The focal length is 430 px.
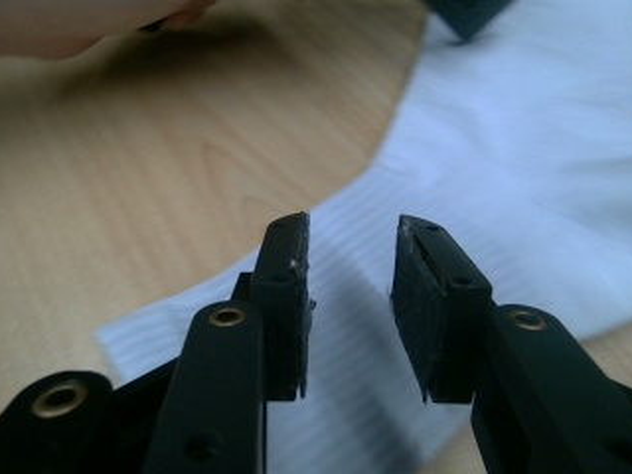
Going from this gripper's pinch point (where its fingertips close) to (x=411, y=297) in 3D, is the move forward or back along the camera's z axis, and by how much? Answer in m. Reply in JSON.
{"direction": "back", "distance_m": 0.023}

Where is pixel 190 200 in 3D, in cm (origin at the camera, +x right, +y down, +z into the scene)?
(-4.4, -1.3, 15.0)

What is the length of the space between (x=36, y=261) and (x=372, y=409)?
4.58 inches

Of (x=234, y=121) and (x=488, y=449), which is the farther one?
(x=234, y=121)

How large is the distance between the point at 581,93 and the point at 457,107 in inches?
1.82

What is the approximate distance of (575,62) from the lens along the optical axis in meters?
0.170

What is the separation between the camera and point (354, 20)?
199 mm

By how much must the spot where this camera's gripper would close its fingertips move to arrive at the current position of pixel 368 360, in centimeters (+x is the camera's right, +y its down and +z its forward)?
(0.5, 2.7, 0.4)

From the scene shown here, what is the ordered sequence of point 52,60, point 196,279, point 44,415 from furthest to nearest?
point 52,60, point 196,279, point 44,415

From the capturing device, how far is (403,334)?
0.331ft

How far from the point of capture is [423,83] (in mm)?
172

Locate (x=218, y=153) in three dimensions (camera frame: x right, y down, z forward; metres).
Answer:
(-0.036, -0.031, 0.160)

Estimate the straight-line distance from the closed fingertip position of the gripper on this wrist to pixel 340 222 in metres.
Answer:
0.030

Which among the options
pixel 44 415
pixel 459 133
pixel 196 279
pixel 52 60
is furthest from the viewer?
pixel 52 60

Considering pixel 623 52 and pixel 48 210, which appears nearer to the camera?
pixel 48 210

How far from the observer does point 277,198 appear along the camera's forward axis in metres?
0.148

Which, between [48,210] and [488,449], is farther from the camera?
[48,210]

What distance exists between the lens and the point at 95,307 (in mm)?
131

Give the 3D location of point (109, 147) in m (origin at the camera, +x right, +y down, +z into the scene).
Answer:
(-0.080, -0.035, 0.166)

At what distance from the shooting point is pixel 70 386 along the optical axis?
60 mm

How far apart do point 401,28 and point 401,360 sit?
5.92 inches

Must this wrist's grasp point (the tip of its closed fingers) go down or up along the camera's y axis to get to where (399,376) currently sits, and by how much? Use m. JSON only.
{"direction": "down", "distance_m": 0.031}

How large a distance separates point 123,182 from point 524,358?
143mm

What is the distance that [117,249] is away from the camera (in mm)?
141

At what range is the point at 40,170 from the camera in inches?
6.38

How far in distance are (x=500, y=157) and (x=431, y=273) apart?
88 mm

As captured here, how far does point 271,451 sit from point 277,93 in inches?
5.19
